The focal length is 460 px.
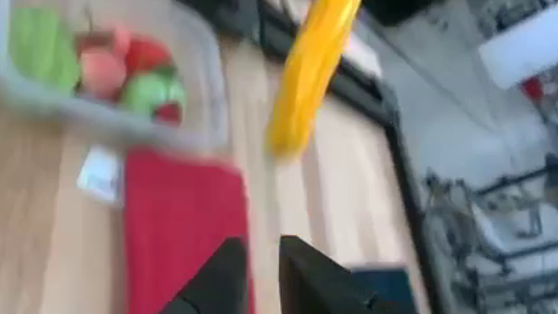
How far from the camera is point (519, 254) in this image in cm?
351.7

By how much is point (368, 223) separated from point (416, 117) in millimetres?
3190

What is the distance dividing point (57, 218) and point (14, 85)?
85 mm

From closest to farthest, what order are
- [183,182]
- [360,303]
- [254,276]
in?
[360,303] → [183,182] → [254,276]

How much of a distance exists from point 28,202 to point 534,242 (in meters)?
4.305

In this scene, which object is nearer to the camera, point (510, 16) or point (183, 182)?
point (183, 182)

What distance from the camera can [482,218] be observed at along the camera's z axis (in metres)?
3.521

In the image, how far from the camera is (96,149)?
306 mm

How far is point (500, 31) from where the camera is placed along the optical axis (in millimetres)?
5594

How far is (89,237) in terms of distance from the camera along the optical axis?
0.910 ft

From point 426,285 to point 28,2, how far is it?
1.783 feet

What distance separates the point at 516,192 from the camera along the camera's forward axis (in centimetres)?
412.1

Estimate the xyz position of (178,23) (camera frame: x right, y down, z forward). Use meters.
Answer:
(-0.083, -0.110, 0.371)

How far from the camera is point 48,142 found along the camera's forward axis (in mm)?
282

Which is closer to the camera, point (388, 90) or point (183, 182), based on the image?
point (183, 182)

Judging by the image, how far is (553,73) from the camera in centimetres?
521.9

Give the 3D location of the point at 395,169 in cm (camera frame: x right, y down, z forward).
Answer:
(16.6, 1.9, 69.3)

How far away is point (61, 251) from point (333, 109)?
17.12 inches

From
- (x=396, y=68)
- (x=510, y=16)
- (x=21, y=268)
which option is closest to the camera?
(x=21, y=268)

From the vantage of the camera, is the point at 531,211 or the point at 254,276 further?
the point at 531,211

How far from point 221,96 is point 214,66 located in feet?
0.095

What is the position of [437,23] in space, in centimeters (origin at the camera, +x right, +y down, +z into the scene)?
(166.8, -142.6, 519.4)

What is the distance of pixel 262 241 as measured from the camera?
40.5cm
